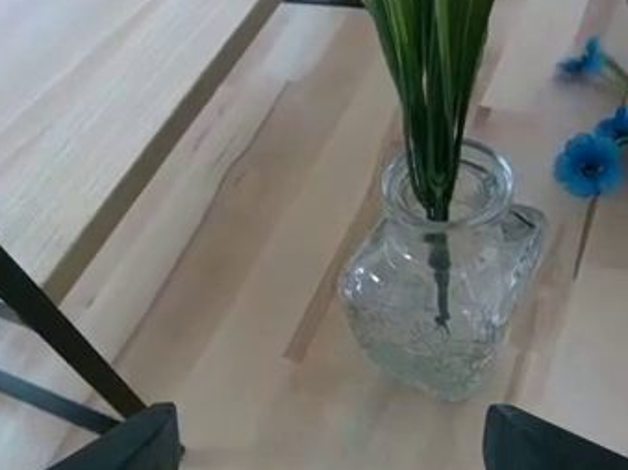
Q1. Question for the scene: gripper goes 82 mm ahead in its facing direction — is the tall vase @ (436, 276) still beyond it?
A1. Yes

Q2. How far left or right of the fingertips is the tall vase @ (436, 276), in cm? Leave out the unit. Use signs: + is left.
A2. -4.7

